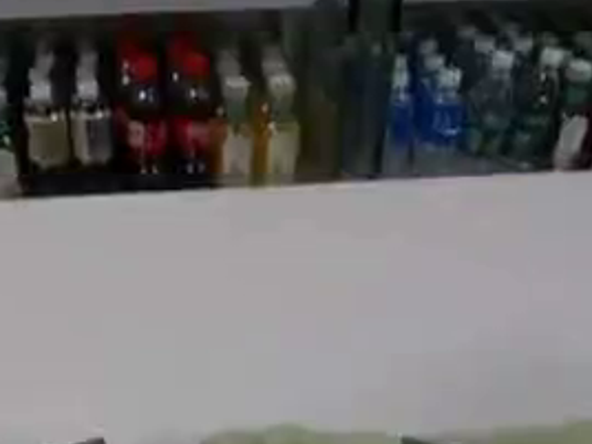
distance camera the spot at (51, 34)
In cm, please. 121.8 centimeters
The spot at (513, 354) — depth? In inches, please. 11.5 inches
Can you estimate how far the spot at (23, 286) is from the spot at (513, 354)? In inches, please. 8.0 inches
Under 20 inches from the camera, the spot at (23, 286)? yes
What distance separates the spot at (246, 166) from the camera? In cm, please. 116.3 centimeters
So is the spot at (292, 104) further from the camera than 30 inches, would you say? yes
